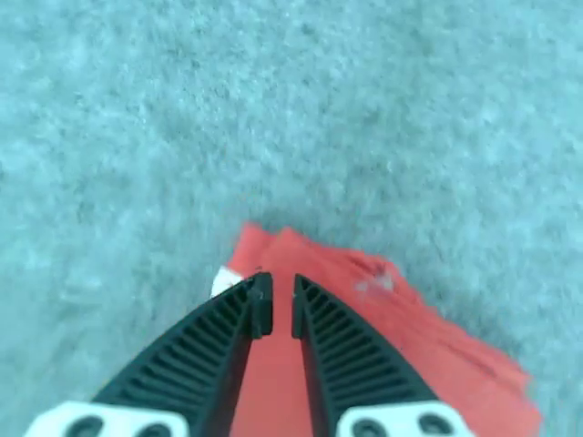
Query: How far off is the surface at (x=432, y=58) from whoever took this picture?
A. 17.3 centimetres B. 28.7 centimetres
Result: A. 17.3 centimetres
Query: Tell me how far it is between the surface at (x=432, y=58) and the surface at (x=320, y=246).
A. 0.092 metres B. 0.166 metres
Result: A. 0.092 metres
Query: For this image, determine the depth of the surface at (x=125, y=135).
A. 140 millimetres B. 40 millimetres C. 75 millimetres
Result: A. 140 millimetres
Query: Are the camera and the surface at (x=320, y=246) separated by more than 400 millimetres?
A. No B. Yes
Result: A. No
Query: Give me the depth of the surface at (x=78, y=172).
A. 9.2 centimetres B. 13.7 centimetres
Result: B. 13.7 centimetres
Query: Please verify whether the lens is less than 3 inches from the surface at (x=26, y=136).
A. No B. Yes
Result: A. No
